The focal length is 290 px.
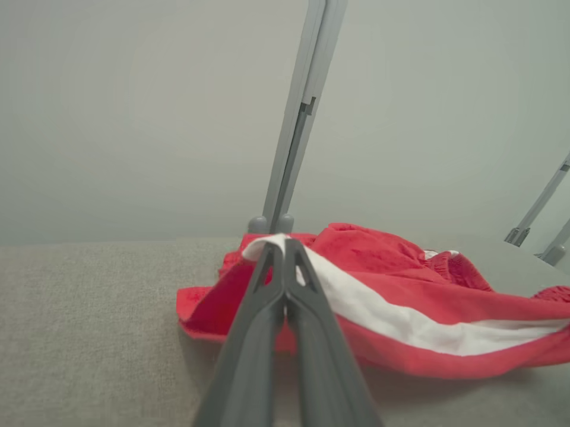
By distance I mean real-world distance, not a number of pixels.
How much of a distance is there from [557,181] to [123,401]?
1.36m

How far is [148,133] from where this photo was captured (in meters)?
0.50

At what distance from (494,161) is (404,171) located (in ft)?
1.12

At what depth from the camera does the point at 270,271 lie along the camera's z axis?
0.09m

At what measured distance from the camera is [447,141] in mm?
759

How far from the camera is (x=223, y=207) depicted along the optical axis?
620mm

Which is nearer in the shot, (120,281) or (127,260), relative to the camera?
(120,281)

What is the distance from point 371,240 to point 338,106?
15.24 inches

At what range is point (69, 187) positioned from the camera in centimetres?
49.2

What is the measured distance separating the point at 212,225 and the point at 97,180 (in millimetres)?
224

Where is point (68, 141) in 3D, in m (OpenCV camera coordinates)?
(-0.338, -0.113, 0.461)

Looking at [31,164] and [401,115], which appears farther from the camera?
[401,115]

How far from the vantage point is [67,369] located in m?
0.16

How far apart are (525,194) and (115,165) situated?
124.9 centimetres

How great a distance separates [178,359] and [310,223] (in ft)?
1.91

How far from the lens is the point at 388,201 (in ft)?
2.61

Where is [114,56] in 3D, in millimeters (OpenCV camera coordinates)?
(-248, -230, 434)

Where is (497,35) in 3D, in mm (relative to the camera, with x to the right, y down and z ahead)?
(482, -406, 649)

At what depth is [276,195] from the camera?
658 mm

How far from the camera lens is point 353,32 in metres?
0.55

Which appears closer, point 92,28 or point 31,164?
point 92,28

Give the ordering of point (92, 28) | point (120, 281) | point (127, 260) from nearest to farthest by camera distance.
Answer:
point (120, 281) → point (127, 260) → point (92, 28)

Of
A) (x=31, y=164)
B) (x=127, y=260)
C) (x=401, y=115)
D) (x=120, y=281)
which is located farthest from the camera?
(x=401, y=115)
